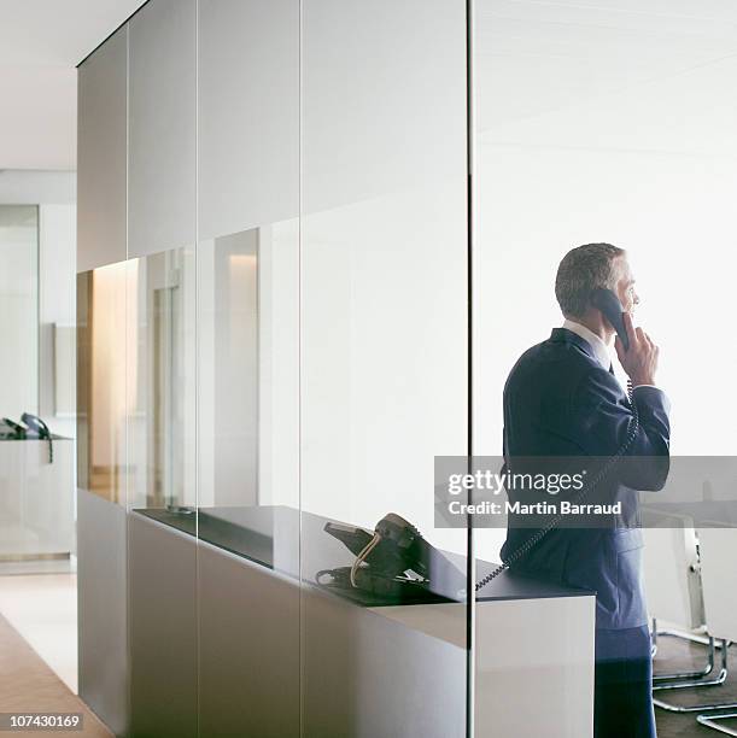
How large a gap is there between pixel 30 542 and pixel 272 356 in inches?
238

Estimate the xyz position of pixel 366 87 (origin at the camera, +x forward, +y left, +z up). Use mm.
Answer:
(2830, 5, 631)

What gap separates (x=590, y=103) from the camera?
86.4 inches

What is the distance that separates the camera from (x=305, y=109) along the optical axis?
3.19m

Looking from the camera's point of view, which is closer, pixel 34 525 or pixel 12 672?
pixel 12 672

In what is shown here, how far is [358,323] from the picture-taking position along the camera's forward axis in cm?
287

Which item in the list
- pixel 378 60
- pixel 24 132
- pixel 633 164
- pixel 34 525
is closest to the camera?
pixel 633 164

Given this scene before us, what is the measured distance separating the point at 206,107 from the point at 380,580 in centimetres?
177

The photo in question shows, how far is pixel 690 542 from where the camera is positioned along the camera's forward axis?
212 centimetres

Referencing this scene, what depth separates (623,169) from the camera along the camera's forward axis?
2.16 m

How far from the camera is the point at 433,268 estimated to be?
2.53 metres

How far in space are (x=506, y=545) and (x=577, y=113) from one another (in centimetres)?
79

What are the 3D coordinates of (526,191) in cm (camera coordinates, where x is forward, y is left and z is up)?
(226, -28, 32)

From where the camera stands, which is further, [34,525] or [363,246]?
[34,525]

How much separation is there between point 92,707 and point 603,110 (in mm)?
3810

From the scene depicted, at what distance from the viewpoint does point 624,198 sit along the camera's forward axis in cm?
216

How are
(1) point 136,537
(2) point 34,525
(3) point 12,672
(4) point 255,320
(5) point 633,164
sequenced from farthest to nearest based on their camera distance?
(2) point 34,525, (3) point 12,672, (1) point 136,537, (4) point 255,320, (5) point 633,164

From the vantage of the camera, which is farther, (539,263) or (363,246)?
(363,246)

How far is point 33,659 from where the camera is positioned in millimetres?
6145

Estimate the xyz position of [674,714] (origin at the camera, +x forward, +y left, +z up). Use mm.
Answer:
(2154, -523, -590)

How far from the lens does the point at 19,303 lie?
30.7ft

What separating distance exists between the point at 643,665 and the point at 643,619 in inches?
3.8

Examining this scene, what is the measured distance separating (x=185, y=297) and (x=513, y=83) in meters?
2.01
